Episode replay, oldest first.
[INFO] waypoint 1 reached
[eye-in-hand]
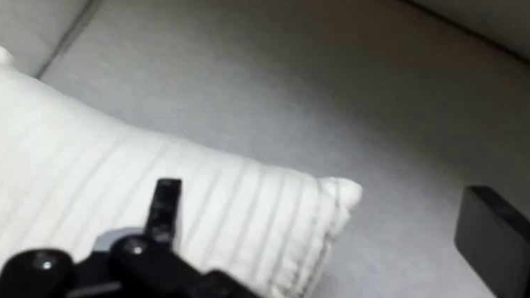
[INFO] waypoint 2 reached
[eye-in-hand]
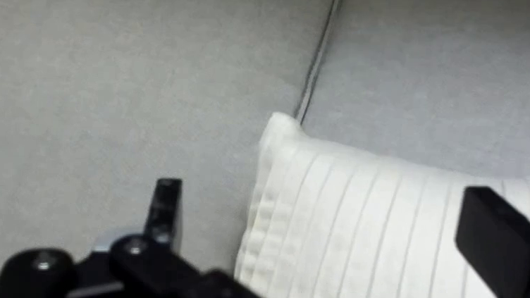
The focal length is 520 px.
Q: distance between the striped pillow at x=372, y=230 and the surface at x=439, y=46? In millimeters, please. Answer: 207 mm
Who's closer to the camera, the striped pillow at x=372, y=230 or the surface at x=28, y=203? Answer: the striped pillow at x=372, y=230
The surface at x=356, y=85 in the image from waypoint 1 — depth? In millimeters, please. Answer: 483 mm
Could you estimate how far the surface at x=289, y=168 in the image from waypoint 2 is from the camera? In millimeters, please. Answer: 290 mm
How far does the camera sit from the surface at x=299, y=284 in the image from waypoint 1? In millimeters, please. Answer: 316 mm
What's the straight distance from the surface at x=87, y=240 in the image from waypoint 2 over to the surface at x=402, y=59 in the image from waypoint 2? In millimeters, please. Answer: 310 mm
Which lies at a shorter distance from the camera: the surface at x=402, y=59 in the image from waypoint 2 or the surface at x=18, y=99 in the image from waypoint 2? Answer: the surface at x=402, y=59 in the image from waypoint 2
